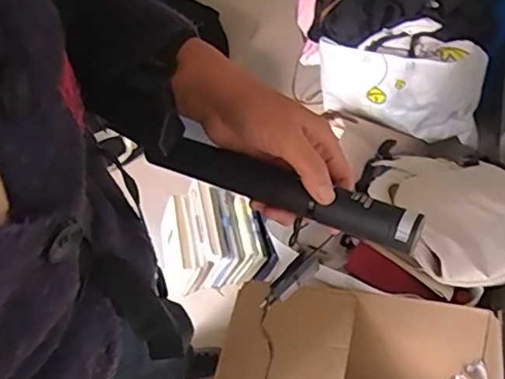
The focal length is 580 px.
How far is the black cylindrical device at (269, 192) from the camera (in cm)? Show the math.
Opposite edges: (145, 153), (413, 248)
Real size ≈ 21.5 cm
Size in the image = √((413 − 145)² + (248 − 153)²) = 284 px
Distance = focal length × real size / size in the image = 580 × 21.5 / 284 = 43.9 cm
